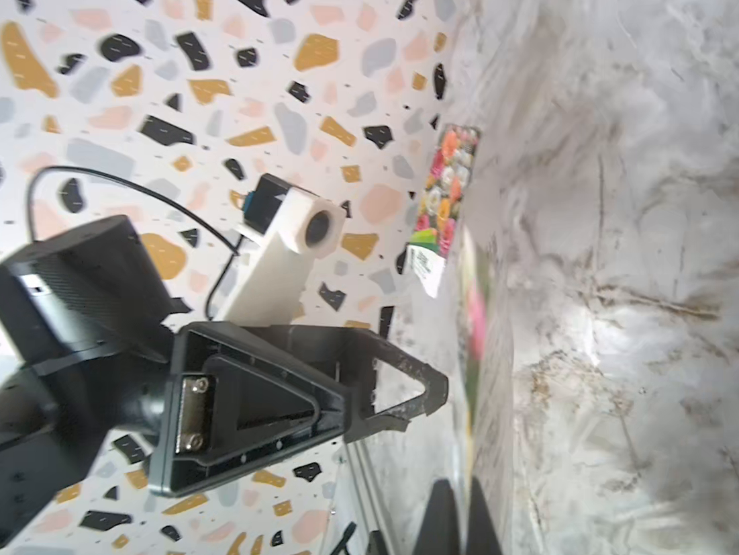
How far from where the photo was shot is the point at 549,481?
0.898 ft

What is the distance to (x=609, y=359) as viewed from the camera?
0.777 ft

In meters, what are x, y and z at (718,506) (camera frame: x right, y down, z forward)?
(0.145, 0.090, 0.170)

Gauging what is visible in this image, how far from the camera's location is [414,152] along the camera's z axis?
66.0 centimetres

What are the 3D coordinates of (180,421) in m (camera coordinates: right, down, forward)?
(-0.071, 0.052, 0.200)

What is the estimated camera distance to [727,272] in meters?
0.175

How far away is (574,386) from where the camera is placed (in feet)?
0.858

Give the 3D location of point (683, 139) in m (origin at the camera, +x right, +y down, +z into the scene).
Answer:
(0.163, -0.067, 0.204)

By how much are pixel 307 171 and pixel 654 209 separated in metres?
0.499

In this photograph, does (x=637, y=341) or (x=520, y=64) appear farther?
(x=520, y=64)

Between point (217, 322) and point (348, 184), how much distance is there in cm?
47.2

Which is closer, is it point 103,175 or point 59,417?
point 59,417

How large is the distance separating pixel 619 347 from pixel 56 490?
32.4 cm

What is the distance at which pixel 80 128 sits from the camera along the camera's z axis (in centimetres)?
59.7

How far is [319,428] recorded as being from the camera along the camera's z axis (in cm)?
18.9

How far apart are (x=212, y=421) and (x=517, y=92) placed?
1.098 ft

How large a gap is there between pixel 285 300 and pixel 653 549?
0.222 meters

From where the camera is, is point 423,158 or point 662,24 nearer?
point 662,24

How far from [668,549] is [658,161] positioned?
17.8cm

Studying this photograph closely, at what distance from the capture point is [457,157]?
0.481m

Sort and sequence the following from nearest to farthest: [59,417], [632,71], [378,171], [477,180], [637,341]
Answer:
[637,341], [632,71], [59,417], [477,180], [378,171]

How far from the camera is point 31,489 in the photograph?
0.299m

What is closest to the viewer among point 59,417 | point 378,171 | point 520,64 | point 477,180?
point 59,417
